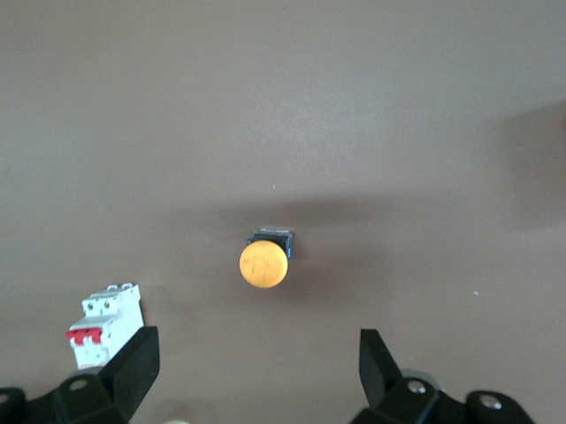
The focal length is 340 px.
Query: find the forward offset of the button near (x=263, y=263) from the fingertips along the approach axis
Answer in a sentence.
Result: Along where the gripper points, the separation between its tips and the button near (x=263, y=263) is 115 mm.
